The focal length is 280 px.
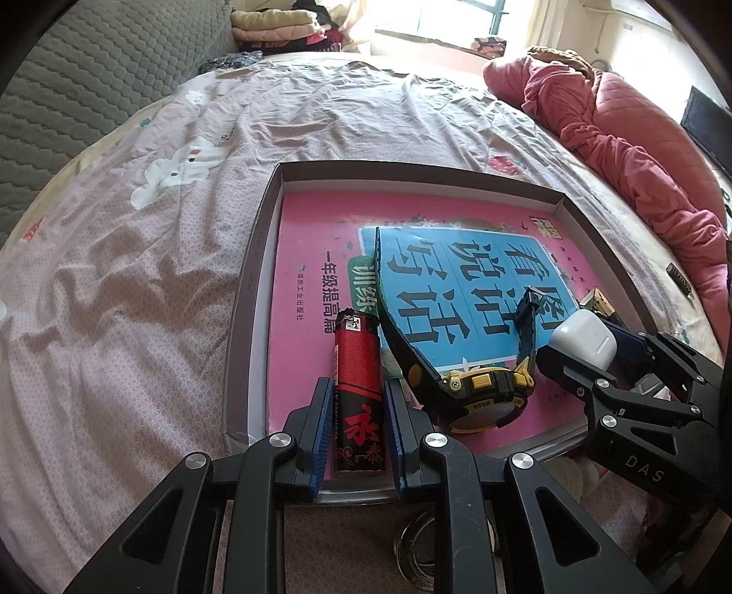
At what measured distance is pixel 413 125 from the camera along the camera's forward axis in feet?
1.118

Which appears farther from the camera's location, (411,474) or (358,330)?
(358,330)

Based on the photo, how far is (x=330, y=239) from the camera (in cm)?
19.0

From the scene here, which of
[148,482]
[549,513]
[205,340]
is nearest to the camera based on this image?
[549,513]

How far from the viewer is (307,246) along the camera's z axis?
0.603 feet

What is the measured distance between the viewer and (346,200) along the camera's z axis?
0.708 ft

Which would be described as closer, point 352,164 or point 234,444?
point 234,444

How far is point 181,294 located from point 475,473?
0.182 meters

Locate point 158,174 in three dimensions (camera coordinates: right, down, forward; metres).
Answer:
(-0.231, -0.158, 0.230)

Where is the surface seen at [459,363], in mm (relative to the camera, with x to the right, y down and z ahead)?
(53, 27, 145)

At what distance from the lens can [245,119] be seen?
1.006 ft

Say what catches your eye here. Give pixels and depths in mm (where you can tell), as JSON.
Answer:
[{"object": "pink quilt", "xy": [641, 151]}, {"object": "pink book", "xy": [311, 219], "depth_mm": 200}, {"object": "bed sheet", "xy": [137, 273], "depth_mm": 157}, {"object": "shallow grey box", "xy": [256, 255], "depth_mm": 149}]

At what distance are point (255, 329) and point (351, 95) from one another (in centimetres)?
49.2

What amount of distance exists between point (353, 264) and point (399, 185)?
101 mm

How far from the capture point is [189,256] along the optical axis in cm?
16.8

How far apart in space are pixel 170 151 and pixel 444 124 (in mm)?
413

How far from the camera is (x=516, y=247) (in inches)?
8.23

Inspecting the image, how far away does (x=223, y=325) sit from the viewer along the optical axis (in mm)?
149
